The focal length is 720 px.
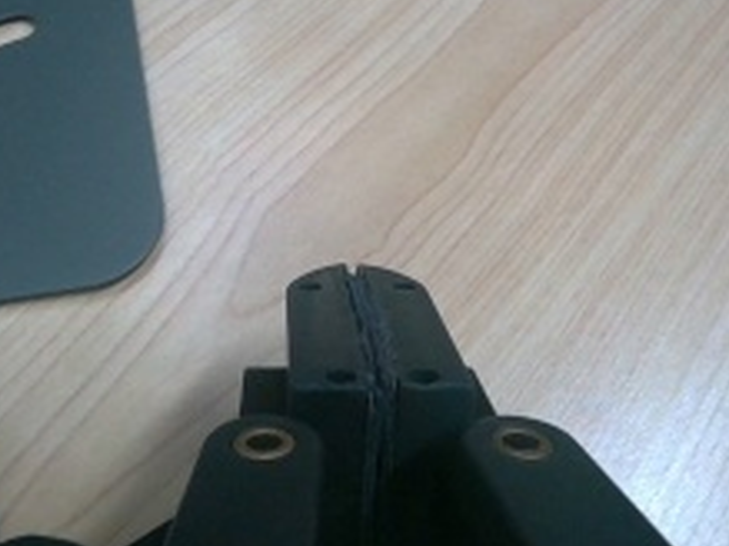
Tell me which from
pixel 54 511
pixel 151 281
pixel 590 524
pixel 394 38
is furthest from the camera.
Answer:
pixel 394 38

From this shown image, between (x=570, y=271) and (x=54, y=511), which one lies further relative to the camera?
(x=570, y=271)

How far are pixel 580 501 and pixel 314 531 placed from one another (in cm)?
2.4

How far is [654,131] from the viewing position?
17.2cm

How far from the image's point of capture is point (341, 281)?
0.342 feet

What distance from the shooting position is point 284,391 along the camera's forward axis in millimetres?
87

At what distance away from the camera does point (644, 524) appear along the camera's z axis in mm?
63

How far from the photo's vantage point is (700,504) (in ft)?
0.420

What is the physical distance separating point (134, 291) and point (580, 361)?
84 mm

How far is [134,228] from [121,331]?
0.021 metres

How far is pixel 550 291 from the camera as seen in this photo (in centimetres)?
14.5

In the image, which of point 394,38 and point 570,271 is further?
point 394,38

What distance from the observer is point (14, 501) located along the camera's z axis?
10.7cm

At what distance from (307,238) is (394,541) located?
0.073 metres

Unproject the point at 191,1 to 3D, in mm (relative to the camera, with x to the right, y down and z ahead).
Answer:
(-42, -65, 171)

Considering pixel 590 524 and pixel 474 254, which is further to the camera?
pixel 474 254

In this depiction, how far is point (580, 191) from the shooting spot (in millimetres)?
160

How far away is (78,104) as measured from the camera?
148mm

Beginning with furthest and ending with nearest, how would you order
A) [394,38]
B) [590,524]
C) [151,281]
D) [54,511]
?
[394,38]
[151,281]
[54,511]
[590,524]

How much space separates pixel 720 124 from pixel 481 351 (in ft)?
0.286

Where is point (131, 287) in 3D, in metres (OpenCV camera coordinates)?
(-0.043, 0.003, 0.130)

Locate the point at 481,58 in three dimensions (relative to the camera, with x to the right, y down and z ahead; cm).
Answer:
(2.7, -5.0, 17.6)

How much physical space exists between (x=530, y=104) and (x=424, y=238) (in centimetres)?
4.7
